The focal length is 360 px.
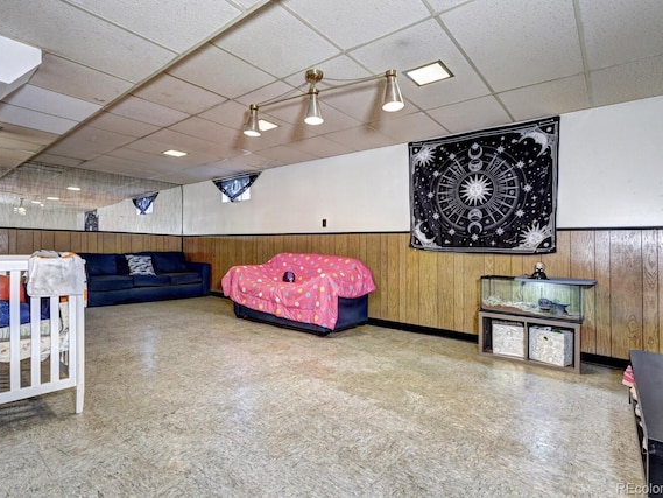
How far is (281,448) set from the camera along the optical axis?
1.86m

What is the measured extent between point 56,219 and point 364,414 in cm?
639

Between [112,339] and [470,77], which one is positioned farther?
[112,339]

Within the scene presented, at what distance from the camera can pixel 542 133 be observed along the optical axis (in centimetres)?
360

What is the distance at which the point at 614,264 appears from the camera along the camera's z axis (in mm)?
3311

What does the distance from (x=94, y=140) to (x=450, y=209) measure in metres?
4.38

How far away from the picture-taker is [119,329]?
13.9ft

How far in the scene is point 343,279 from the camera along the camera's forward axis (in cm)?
432

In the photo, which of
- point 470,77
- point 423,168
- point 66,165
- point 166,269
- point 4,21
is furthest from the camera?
point 166,269

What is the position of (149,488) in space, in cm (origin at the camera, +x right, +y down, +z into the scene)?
(-78, 102, 152)

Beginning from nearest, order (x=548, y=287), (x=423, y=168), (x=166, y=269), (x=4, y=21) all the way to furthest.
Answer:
(x=4, y=21) → (x=548, y=287) → (x=423, y=168) → (x=166, y=269)

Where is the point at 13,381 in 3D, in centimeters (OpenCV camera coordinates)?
(-182, 76, 199)

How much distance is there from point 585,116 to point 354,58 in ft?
7.74

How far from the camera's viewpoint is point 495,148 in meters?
3.84

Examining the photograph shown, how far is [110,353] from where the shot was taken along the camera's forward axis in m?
3.31

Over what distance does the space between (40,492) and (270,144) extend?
394 cm

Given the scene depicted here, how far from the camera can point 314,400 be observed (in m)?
2.43

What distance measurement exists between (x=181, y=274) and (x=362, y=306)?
12.5 ft

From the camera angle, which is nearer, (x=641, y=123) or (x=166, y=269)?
(x=641, y=123)

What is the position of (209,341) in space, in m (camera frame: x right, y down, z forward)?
(-1.31, 0.98, 3.82)

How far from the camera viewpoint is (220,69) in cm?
262

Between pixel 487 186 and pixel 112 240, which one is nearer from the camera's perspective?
pixel 487 186

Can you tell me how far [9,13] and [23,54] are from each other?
43cm
